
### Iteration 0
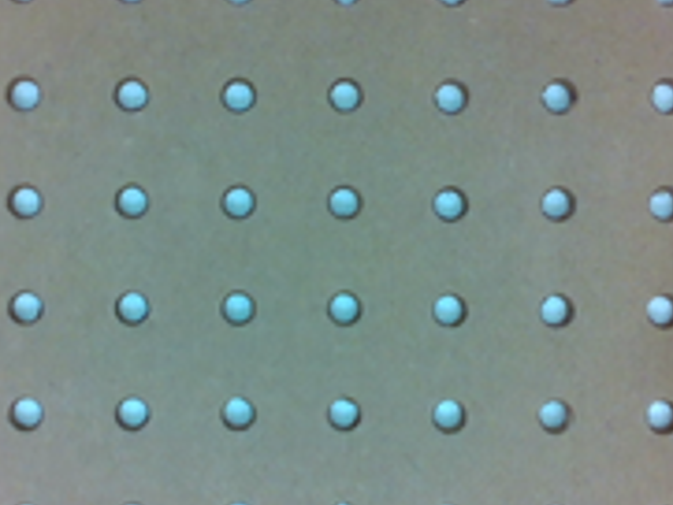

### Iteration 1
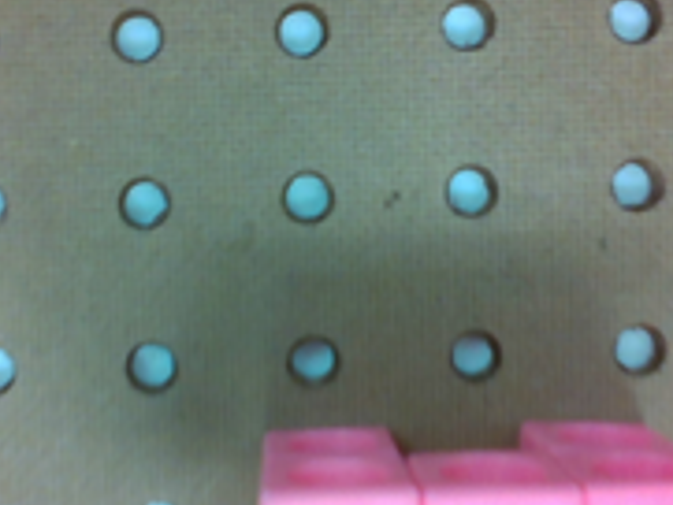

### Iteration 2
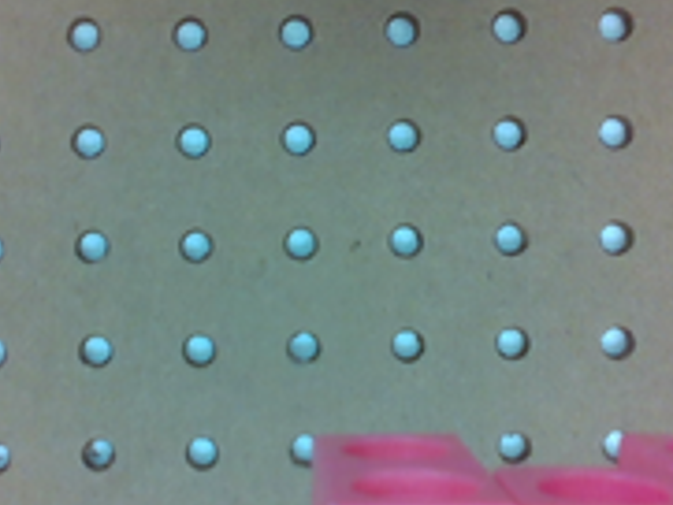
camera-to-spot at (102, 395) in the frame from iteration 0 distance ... 268 mm
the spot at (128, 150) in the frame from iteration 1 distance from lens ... 175 mm
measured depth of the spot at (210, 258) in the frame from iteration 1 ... 176 mm
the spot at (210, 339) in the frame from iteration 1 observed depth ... 176 mm
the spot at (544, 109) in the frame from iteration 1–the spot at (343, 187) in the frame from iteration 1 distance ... 33 mm
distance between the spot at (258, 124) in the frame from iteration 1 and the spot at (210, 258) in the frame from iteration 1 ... 22 mm
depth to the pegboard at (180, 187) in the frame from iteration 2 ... 274 mm
